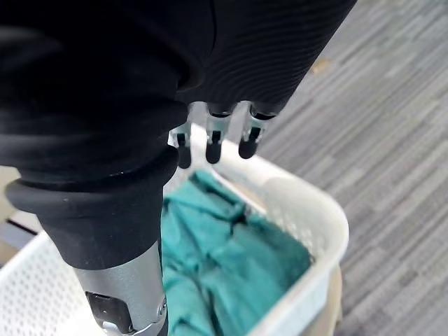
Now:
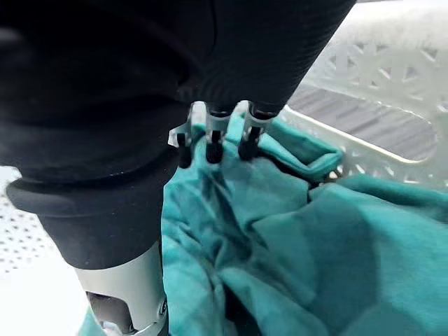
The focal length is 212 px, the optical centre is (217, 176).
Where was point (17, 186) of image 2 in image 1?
on the gripper
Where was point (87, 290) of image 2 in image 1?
on the gripper
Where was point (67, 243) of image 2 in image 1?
on the gripper
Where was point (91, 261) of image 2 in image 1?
on the gripper
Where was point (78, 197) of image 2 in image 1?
on the gripper
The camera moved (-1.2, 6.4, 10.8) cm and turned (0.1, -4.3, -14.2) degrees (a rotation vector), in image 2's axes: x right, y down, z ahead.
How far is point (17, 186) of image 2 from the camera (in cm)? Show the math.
In image 1: it moves with the camera, so can't triangulate
Estimated depth ≈ 6.1 cm
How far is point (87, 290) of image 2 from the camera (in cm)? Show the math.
In image 1: it moves with the camera, so can't triangulate
Estimated depth ≈ 8.6 cm
